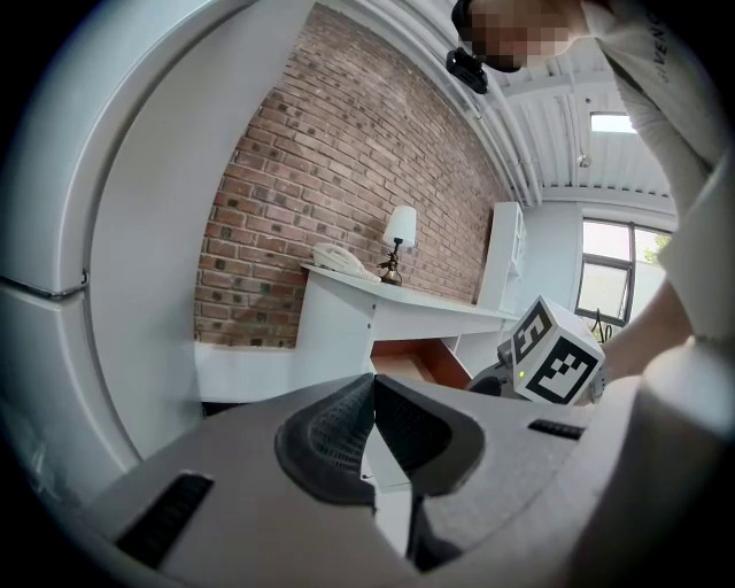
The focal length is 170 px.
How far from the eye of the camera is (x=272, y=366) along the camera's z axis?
660 millimetres

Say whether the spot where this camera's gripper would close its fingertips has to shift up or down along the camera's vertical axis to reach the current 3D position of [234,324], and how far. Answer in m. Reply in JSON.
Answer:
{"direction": "down", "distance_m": 0.073}

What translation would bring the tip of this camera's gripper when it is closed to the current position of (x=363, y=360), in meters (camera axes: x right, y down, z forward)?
(-0.018, 0.058, 0.166)

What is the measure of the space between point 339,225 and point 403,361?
0.616 meters

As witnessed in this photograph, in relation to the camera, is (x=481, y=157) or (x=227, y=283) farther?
(x=481, y=157)

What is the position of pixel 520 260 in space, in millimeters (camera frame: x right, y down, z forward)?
(1835, -397, 1693)

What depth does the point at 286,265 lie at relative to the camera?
2.163 feet

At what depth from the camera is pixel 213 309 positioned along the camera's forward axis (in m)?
0.525

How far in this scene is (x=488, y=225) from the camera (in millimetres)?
1637

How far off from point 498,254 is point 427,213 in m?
1.017

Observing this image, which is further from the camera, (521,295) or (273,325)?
(521,295)

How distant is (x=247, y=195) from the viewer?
1.687ft

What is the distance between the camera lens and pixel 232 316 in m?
0.573

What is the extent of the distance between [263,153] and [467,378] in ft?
3.328

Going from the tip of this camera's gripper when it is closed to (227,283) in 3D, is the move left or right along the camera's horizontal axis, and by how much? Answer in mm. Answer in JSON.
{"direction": "left", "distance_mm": 538}

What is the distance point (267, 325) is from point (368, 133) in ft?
3.411

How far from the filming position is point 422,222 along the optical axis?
1034 mm

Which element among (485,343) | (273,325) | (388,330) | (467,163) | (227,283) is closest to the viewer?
(388,330)

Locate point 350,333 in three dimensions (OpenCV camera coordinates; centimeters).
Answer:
(-3.5, 7.6, 31.6)

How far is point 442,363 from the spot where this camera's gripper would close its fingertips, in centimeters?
43.1

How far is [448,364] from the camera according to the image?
0.444 meters

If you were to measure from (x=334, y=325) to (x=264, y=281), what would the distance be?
43.3cm

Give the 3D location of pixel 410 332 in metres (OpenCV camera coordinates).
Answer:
(0.078, 0.075, 0.319)

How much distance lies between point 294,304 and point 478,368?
3.184 ft

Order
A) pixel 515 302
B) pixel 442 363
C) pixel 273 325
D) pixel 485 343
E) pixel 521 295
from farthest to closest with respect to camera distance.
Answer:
1. pixel 521 295
2. pixel 515 302
3. pixel 485 343
4. pixel 273 325
5. pixel 442 363

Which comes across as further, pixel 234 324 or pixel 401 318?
pixel 234 324

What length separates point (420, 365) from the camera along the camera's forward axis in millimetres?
496
